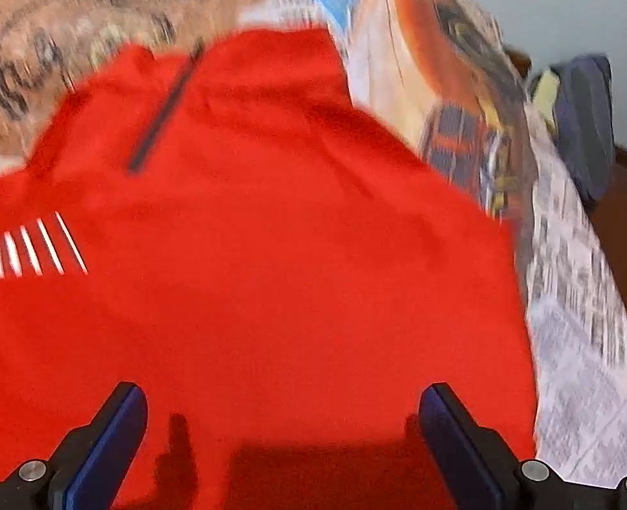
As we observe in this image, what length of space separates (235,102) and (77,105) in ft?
0.52

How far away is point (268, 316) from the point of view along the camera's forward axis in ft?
0.56

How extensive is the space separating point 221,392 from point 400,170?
7.90 inches

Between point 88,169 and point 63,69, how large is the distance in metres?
0.23

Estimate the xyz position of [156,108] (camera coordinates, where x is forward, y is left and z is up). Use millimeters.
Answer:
(245, 106, 104)

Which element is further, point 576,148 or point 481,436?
point 576,148

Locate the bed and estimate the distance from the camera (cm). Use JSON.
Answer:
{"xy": [581, 280], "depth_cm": 25.0}

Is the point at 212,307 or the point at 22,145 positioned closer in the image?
the point at 212,307

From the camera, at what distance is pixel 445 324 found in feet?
0.61

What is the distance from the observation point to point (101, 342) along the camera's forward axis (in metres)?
0.15

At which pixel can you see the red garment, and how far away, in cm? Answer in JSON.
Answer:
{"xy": [228, 261], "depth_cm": 18.4}

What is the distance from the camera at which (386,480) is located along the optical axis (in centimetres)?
13.5

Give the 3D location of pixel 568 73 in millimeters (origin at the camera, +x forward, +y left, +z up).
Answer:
(945, -798, 573)

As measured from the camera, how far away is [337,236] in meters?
0.21

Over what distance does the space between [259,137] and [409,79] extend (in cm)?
18.3

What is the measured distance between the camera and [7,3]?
30.5 centimetres

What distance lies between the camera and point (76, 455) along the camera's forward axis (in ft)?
0.22

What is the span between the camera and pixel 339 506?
127 millimetres

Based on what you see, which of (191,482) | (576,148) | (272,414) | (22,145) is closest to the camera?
(191,482)
